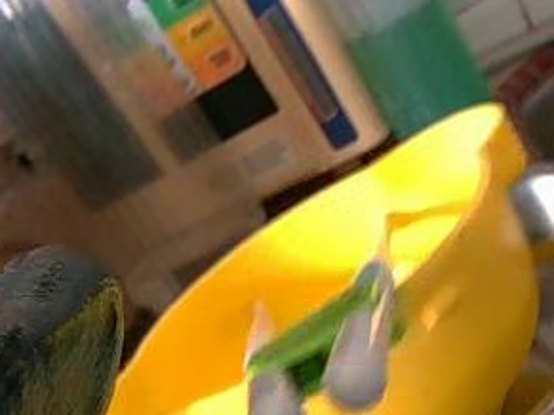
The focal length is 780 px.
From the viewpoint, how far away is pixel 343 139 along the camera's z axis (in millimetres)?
442

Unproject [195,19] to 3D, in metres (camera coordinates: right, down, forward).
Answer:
(-0.045, -0.103, 0.431)

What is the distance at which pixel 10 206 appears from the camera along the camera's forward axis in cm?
38.4

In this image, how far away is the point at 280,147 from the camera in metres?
0.450

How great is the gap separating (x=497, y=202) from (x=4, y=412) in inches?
5.13

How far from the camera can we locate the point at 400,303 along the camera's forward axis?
0.490 feet

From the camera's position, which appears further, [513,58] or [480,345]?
[513,58]

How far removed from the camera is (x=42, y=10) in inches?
15.49

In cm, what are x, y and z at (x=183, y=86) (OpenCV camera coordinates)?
(-5.3, -6.9, 44.6)

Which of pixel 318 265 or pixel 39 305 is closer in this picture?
pixel 39 305

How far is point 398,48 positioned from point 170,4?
12.8 cm

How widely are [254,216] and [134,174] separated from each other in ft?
0.233

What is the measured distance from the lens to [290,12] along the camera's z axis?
42.0cm

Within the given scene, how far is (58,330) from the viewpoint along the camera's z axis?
81 mm

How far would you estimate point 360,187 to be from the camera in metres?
0.241

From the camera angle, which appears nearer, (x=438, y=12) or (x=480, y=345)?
(x=480, y=345)

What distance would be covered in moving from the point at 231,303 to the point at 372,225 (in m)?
0.051
